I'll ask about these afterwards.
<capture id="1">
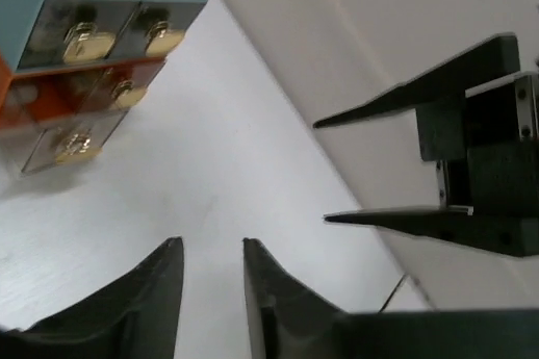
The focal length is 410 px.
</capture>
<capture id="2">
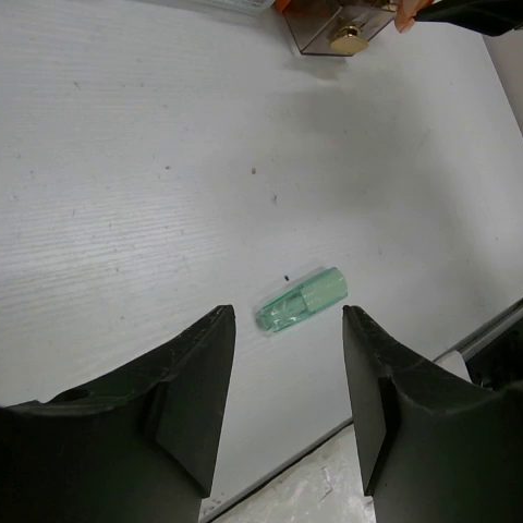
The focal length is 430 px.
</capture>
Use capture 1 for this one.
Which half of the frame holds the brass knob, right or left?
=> left
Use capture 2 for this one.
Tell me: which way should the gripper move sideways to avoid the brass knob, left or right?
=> left
